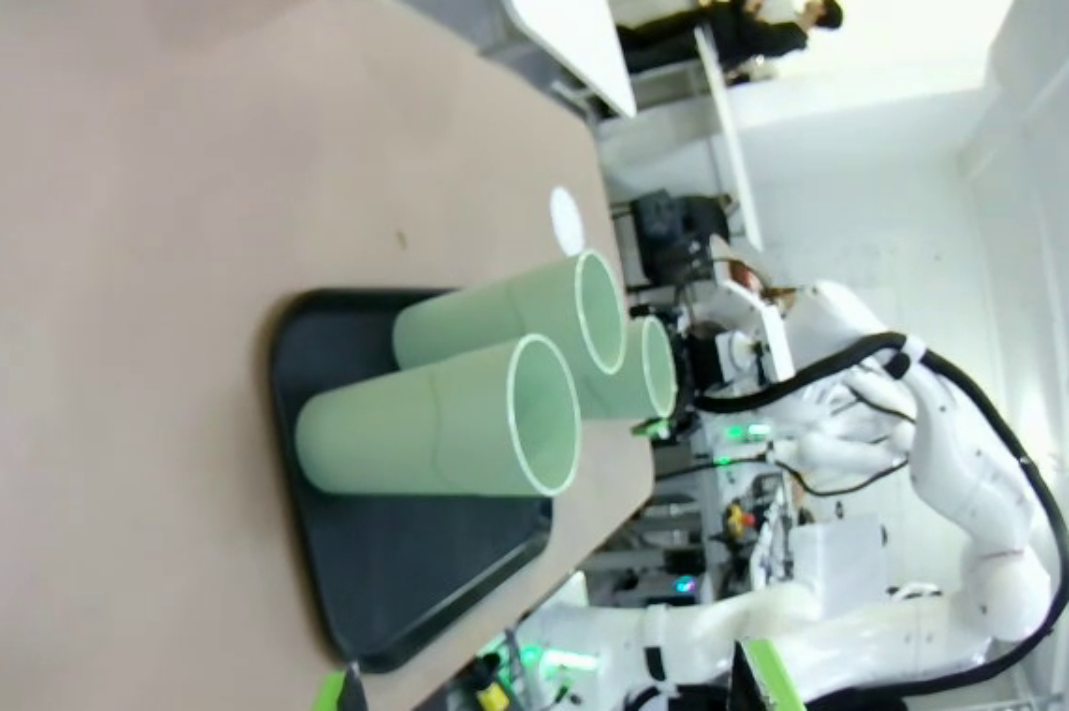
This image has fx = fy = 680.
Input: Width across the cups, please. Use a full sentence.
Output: Edge to edge, the cups spans 0.073 meters.
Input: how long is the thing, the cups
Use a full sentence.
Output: Based on the photo, the length of the cups is estimated at 0.173 meters.
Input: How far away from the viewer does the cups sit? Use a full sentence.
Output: Relative to the camera, the cups sits at a depth of 0.348 meters.
